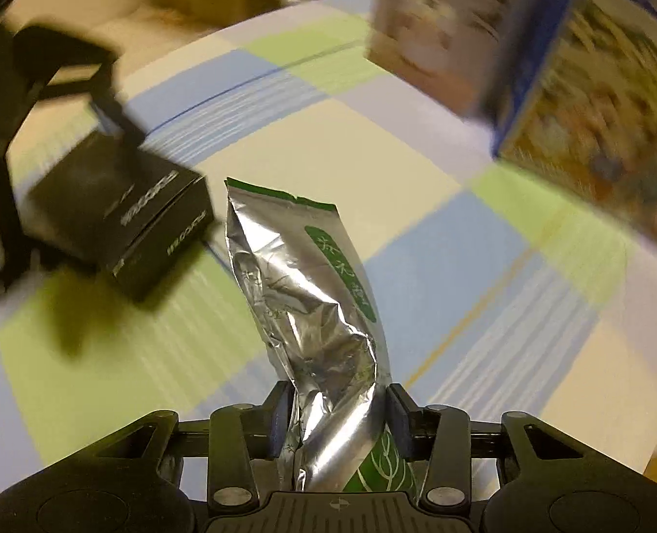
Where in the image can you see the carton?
(631,114)

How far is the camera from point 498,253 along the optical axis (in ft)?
0.73

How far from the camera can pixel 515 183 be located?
0.838 ft

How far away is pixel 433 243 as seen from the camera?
22.2 cm

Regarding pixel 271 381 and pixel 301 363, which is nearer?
pixel 301 363

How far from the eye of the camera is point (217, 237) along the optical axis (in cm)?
21.7

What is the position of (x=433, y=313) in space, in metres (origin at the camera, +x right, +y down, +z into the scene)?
(0.059, 0.026, 0.199)

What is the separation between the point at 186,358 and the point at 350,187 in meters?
0.15

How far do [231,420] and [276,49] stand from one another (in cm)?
37.2

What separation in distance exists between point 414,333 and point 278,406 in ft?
0.36

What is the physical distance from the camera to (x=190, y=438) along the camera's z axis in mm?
77

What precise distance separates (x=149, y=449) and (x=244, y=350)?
0.12 m

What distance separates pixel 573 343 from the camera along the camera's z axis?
19.2 cm

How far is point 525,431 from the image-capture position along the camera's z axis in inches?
2.76

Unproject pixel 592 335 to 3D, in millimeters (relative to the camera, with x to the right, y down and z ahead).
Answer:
(177, 41, 195)

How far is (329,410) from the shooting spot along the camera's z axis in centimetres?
11.5

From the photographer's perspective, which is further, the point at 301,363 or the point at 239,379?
the point at 239,379
